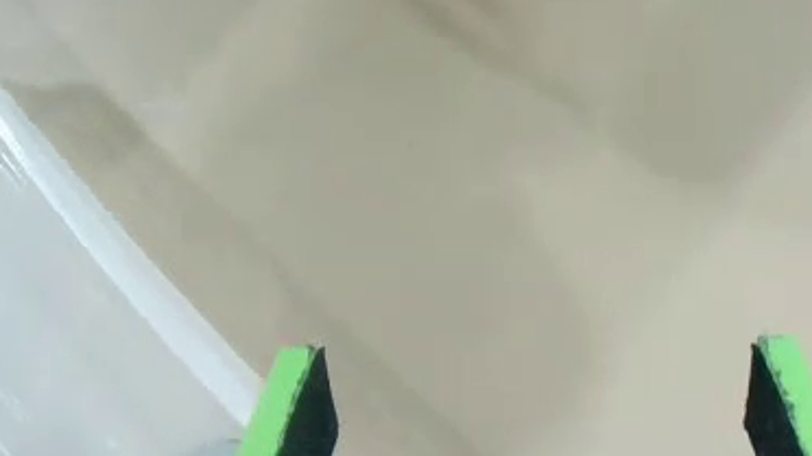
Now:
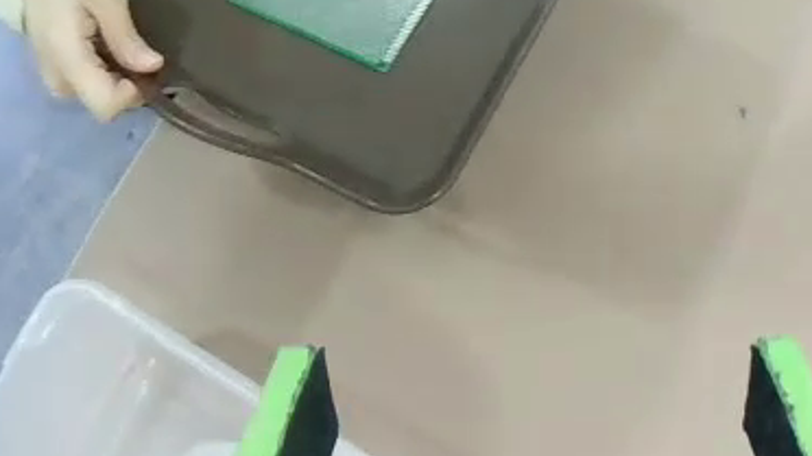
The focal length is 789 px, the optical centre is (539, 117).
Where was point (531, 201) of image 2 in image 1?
out of view
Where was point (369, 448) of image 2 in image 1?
[235, 288]
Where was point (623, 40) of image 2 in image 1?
out of view
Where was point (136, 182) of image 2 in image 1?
out of view
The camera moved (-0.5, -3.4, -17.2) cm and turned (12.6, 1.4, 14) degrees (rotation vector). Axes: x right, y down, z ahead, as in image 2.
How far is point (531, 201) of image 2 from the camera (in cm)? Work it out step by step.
In image 1: out of view, so can't triangulate
Estimated depth ≈ 55.8 cm
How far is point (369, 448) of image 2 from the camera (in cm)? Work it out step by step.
In image 1: (235, 288)
Lens distortion: too large to triangulate
Estimated depth ≈ 48.4 cm
